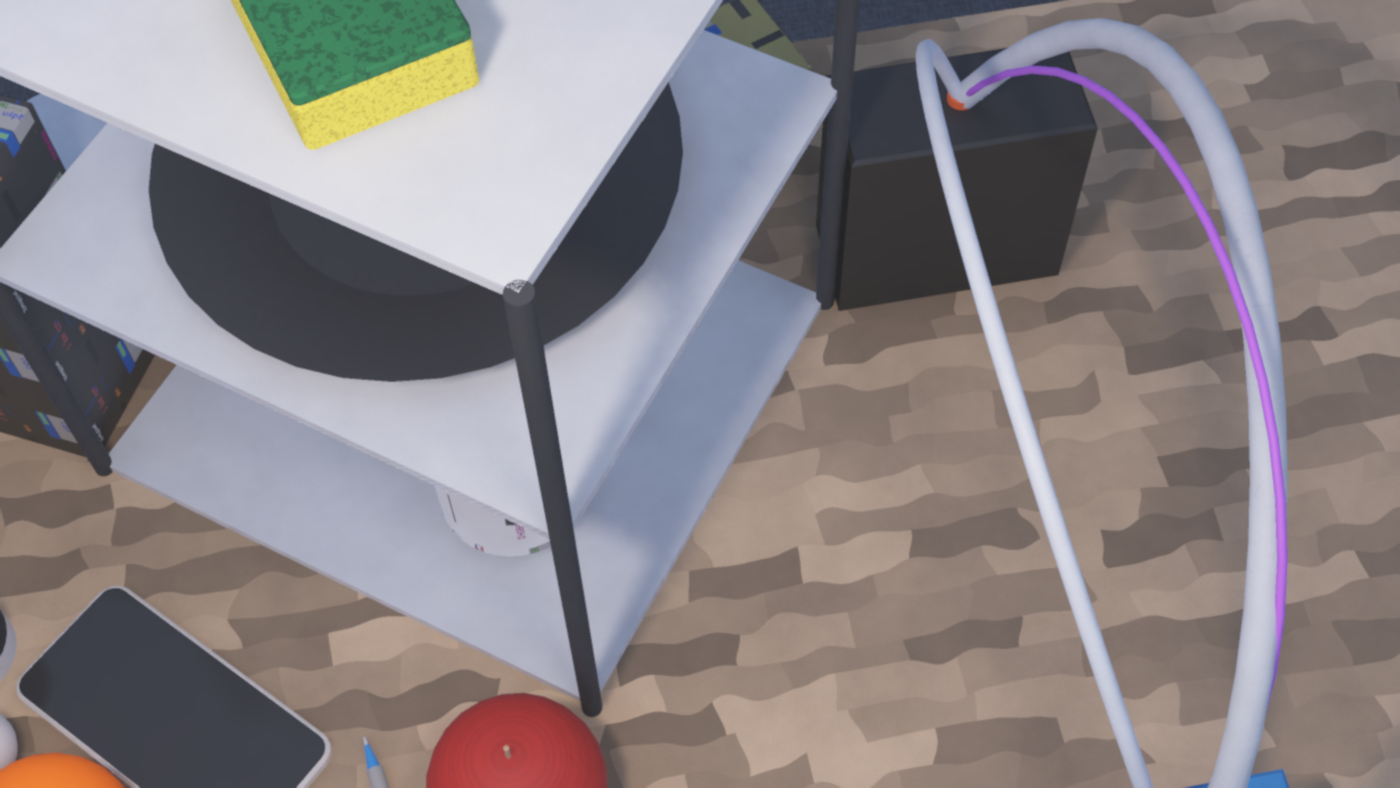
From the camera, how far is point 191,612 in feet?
3.149

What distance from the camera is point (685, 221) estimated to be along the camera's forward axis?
2.782 ft

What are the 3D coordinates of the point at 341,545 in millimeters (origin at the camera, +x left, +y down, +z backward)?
(186, 78, -971)

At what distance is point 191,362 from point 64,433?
0.209 metres

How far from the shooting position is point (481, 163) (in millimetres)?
637

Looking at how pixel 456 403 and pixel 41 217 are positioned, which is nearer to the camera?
pixel 456 403

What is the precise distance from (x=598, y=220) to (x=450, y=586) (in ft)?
0.753

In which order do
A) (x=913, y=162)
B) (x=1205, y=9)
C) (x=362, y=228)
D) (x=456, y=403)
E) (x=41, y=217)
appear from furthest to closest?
1. (x=1205, y=9)
2. (x=913, y=162)
3. (x=41, y=217)
4. (x=456, y=403)
5. (x=362, y=228)

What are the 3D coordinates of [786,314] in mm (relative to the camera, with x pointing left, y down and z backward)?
(-48, -44, -1039)

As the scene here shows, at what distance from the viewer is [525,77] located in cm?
65.6

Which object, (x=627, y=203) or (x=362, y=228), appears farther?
(x=627, y=203)

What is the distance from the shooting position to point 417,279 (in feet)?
2.721

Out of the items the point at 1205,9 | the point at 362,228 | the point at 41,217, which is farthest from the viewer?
the point at 1205,9

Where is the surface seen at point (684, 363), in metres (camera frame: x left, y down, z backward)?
(0.008, -0.017, -1.024)

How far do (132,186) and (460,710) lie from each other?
0.297 metres

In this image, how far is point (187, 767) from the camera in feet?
2.984

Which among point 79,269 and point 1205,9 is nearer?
point 79,269

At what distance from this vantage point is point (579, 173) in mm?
634

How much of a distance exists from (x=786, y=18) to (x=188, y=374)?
4.332ft

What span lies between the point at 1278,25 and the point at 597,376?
0.567 m

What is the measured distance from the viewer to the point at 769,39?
106.0 cm

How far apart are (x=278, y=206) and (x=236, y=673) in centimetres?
24.2

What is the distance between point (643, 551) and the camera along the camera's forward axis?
967mm
